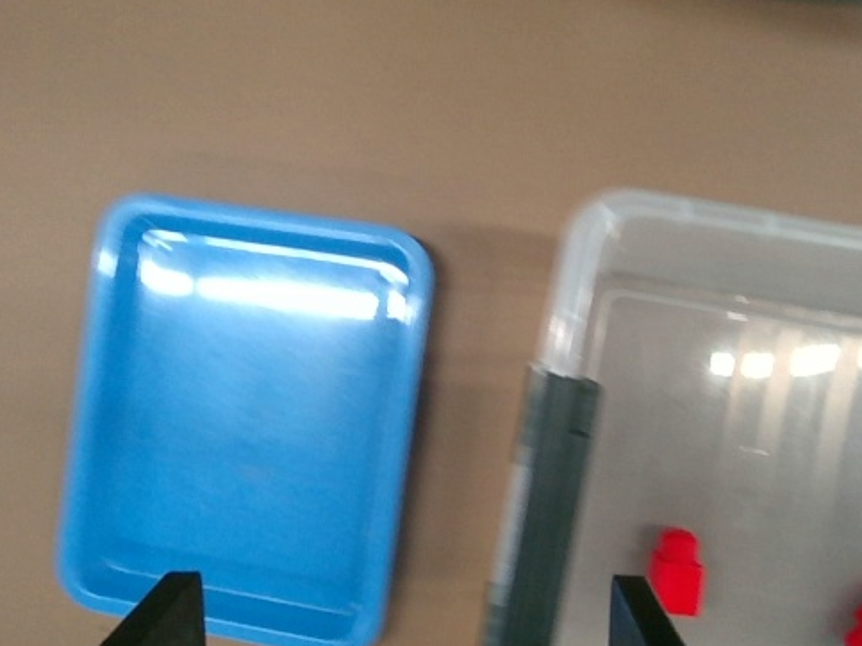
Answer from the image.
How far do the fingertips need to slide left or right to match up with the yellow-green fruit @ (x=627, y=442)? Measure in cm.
The camera can't see the yellow-green fruit from here.
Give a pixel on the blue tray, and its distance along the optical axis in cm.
(x=240, y=420), 55.8 centimetres
